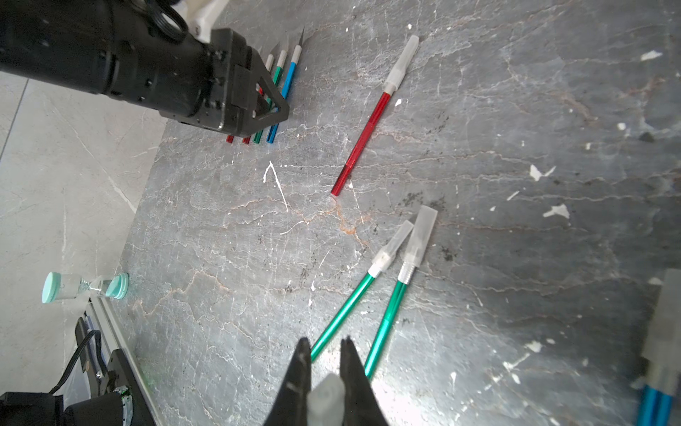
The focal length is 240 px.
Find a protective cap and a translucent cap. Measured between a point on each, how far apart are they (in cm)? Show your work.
Protective cap: at (384, 258), depth ≈ 17.6 cm
Translucent cap: at (426, 216), depth ≈ 16.8 cm
Difference in the image plane ≈ 4.0 cm
Depth difference = 17.6 - 16.8 = 0.8 cm
Straight-line distance = √(difference in the image plane² + depth difference²) = √(4.0² + 0.8²) = 4.1 cm
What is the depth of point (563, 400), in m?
0.123
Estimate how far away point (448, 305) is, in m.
0.158
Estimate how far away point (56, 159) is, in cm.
43.6
